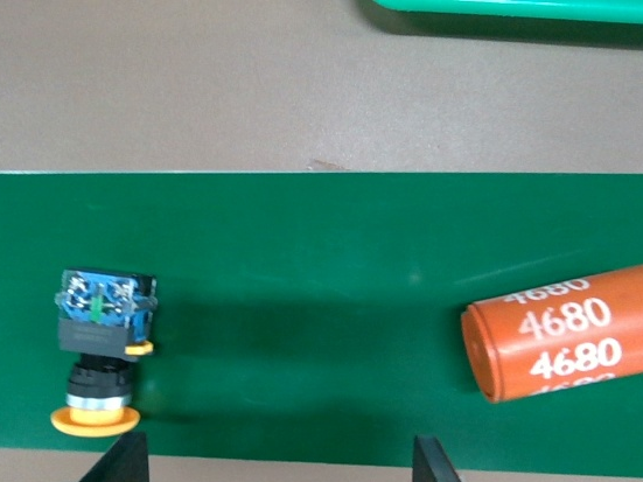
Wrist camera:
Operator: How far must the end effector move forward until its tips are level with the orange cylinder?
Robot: 0.030 m
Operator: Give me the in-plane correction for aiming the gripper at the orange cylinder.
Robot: 0.133 m to the right, then 0.037 m up
